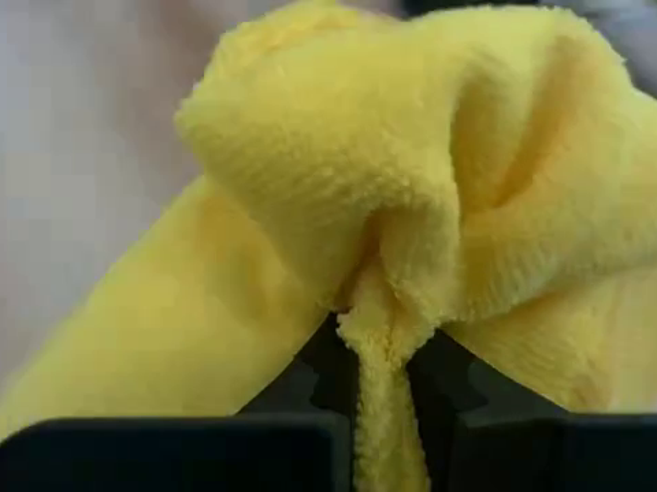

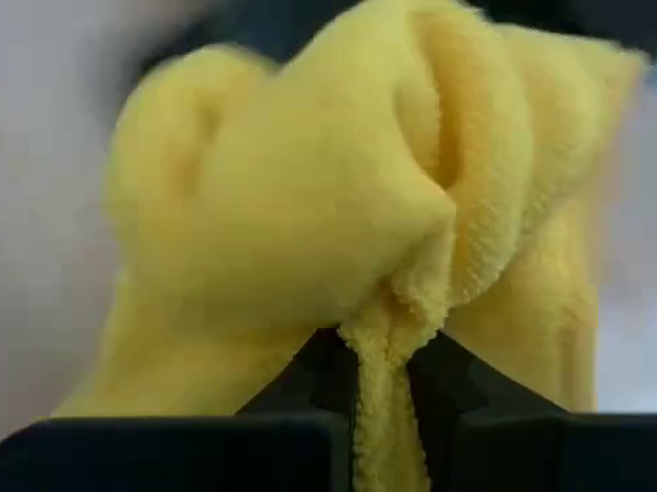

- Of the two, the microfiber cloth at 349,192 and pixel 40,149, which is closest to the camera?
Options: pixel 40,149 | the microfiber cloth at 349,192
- the microfiber cloth at 349,192
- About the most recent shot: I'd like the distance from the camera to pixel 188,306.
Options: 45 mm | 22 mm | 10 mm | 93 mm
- 93 mm
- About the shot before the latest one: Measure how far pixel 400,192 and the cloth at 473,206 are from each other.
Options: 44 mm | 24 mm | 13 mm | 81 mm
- 24 mm
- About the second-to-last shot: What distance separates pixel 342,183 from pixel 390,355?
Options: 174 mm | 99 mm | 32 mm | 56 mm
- 32 mm
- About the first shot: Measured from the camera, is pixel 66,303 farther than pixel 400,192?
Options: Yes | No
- Yes
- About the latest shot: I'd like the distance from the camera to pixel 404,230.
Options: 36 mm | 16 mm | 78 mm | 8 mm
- 78 mm
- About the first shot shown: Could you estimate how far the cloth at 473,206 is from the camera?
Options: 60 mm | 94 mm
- 94 mm
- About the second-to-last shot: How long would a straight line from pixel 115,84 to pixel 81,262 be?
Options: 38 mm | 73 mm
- 73 mm
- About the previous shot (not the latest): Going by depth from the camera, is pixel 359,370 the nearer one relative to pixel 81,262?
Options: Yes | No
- Yes
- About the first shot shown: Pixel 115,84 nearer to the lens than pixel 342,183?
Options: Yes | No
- No
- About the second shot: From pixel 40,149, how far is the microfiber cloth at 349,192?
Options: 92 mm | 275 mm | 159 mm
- 92 mm
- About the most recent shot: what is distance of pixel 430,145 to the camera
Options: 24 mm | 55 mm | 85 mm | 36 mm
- 85 mm
